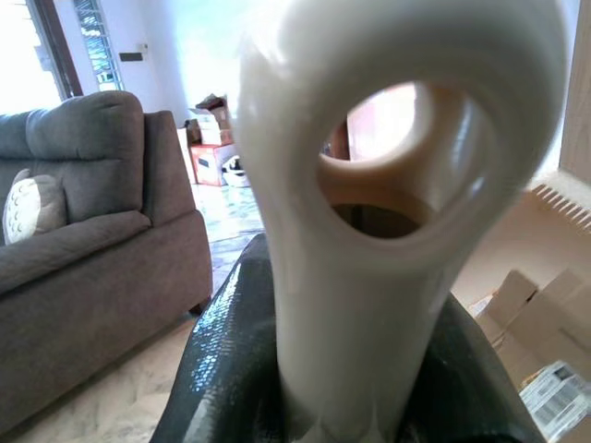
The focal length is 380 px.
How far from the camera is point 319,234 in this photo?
0.064 metres

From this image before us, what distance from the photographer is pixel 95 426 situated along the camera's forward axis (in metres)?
0.948

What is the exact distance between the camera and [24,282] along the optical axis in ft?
2.749

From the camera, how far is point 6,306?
0.815 metres

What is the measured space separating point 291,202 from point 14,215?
123.6 cm

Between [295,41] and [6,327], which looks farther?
[6,327]

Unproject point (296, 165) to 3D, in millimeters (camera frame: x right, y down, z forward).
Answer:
(0, -9, 63)

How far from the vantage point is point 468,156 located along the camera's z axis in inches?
2.67

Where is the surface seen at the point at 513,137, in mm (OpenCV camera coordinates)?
(38, -14, 65)

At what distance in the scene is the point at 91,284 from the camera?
0.944 meters

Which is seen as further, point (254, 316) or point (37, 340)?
point (37, 340)

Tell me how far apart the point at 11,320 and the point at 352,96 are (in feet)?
3.373

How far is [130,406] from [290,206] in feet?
3.753

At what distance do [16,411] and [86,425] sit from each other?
0.533 ft

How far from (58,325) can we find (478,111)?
1.071 meters

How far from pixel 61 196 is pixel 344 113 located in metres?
1.211

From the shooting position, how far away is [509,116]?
64 millimetres

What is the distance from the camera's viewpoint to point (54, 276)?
0.880 meters

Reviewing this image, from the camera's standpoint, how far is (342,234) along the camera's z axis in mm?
64

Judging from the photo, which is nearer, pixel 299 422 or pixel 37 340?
pixel 299 422

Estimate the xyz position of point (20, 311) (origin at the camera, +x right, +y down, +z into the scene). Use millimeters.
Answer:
(-623, 204, 834)
